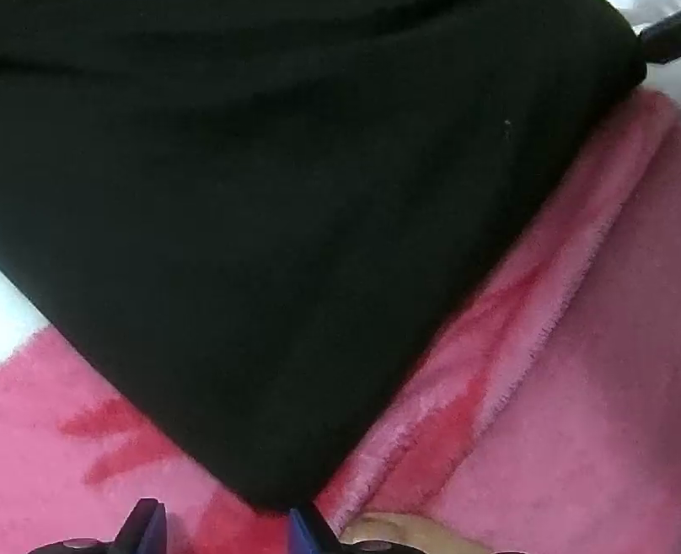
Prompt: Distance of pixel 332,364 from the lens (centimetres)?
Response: 17.2 centimeters

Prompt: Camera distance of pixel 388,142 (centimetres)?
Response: 19.7 centimeters

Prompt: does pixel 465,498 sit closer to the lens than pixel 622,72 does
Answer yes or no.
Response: yes

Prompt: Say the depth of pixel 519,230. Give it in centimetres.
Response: 20.3 centimeters

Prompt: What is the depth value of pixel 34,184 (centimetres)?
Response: 18.6 centimeters

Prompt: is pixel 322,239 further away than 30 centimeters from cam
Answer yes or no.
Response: no

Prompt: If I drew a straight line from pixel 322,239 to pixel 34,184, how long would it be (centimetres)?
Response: 9.4 centimeters

